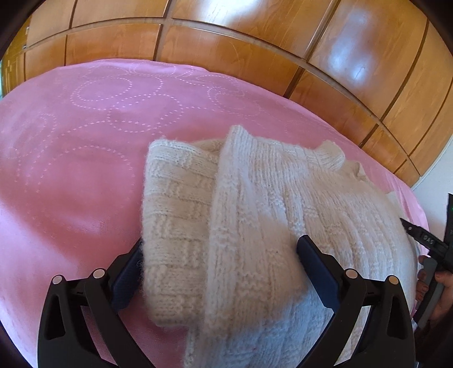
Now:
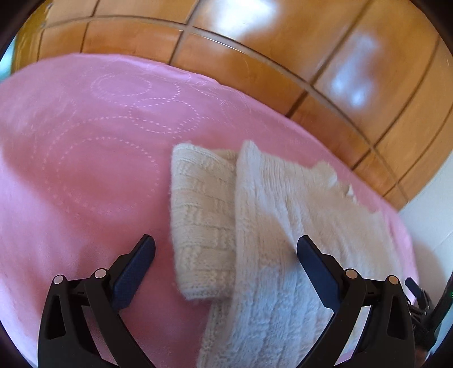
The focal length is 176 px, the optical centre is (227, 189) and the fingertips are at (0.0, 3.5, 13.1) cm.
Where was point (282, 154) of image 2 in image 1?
[281, 137]
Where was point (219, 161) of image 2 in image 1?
[199, 154]
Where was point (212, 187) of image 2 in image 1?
[189, 187]
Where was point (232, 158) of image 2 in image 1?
[218, 148]
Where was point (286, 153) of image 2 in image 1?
[286, 135]
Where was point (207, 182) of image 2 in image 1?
[184, 181]
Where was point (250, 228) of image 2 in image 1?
[226, 242]
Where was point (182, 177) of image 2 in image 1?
[154, 180]
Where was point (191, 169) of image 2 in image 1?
[164, 169]
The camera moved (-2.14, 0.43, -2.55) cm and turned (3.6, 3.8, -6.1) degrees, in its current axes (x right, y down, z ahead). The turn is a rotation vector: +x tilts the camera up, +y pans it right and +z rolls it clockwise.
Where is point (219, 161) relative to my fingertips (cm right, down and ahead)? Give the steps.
Match in image 1: (199, 154)
Lens distortion: small
Corrected for the turn = (199, 154) rotated by (-3.6, -3.8, 6.1) degrees = (191, 162)
Shift in x = 191 − 219 = -28 px
Pixels from centre = 191 − 227 = -36 px
Depth = (focal length × move right − pixels from centre × move ahead) / shift = (176 × (-2.14) − (-36) × (-2.55)) / (-28) = (-376.64 − 91.8) / (-28) = -468.44 / (-28) = 16.7 cm
Right of the camera = (x − centre x) × depth / focal length = (219 − 227) × 16.7 / 176 = -0.8 cm
Down from the camera = (y − centre y) × depth / focal length = (161 − 189) × 16.7 / 176 = -2.7 cm
Offset = (right, down, depth) − fingertips = (-0.8, -2.7, 16.7) − (0.0, 3.5, 13.1) = (-0.8, -6.2, 3.6) cm
Between the fingers? no
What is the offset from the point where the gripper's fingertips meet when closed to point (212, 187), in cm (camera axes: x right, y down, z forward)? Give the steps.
Match in image 1: (189, 187)
Lens distortion: small
Corrected for the turn = (189, 187) rotated by (-3.6, -3.8, 6.1) degrees = (176, 193)
Shift in x = 176 − 212 = -36 px
Pixels from centre = 176 − 227 = -51 px
Depth = (focal length × move right − pixels from centre × move ahead) / shift = (176 × (-2.14) − (-51) × (-2.55)) / (-36) = (-376.64 − 130.05) / (-36) = -506.69 / (-36) = 14.1 cm
Right of the camera = (x − centre x) × depth / focal length = (212 − 227) × 14.1 / 176 = -1.2 cm
Down from the camera = (y − centre y) × depth / focal length = (187 − 189) × 14.1 / 176 = -0.2 cm
Offset = (right, down, depth) − fingertips = (-1.2, -0.2, 14.1) − (0.0, 3.5, 13.1) = (-1.2, -3.7, 1.0) cm
Between the fingers? no
